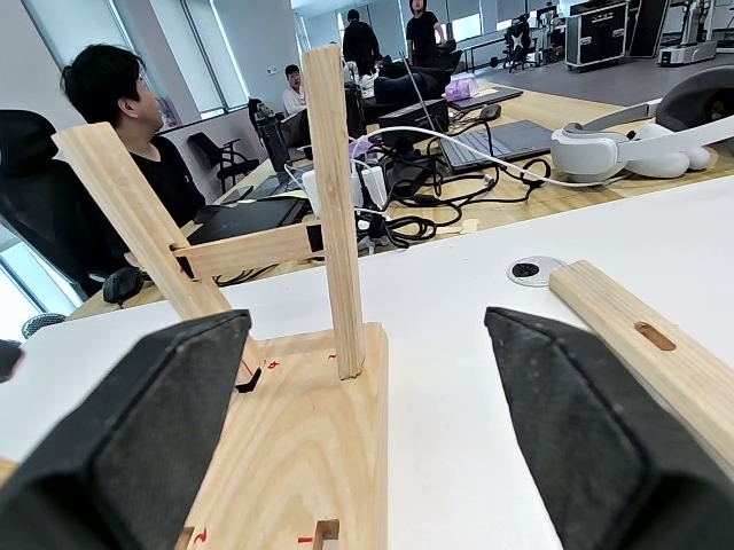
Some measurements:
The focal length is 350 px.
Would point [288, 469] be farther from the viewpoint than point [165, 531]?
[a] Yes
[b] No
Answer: [a]
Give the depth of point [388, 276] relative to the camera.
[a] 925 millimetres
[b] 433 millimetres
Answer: [b]
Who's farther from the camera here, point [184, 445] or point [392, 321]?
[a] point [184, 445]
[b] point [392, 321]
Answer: [b]
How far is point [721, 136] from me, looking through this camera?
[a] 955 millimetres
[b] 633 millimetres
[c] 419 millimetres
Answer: [c]
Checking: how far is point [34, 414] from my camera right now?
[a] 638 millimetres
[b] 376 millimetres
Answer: [b]
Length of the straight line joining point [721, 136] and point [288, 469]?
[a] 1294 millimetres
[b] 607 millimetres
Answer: [b]
